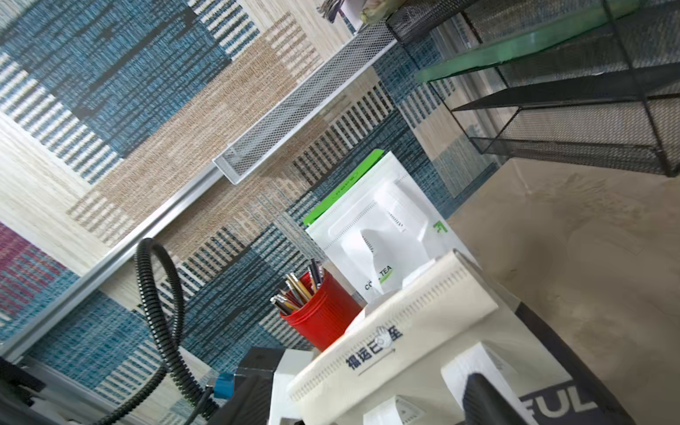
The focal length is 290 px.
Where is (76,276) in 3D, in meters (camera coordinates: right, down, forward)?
(-0.490, 0.115, 0.596)

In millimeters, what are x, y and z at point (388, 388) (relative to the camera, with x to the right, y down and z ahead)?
(22, 73, 127)

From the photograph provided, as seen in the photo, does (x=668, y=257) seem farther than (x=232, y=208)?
No

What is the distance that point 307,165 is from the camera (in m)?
0.638

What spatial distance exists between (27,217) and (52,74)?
0.233 metres

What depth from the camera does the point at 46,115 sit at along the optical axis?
0.536 meters

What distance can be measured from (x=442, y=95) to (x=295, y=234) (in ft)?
1.443

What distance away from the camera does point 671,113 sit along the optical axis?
35.1 cm

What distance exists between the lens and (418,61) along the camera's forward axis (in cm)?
63.3

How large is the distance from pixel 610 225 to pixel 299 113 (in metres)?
0.528

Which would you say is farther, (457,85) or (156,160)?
(457,85)

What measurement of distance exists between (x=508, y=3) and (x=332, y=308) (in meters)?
0.542

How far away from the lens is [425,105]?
2.150ft

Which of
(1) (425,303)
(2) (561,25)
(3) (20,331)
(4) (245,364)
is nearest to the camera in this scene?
(1) (425,303)

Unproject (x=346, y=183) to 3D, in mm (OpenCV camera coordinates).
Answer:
(9, -31, 341)

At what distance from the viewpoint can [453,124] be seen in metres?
0.679

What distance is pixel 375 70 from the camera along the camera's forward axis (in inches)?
24.46

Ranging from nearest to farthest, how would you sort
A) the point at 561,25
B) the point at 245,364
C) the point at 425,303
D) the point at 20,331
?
the point at 425,303 < the point at 245,364 < the point at 561,25 < the point at 20,331

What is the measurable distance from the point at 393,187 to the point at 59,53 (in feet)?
1.910

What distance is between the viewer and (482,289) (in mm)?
104

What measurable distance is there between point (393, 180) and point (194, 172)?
0.446 metres

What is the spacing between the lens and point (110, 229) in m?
0.589

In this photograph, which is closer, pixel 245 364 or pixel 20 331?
pixel 245 364
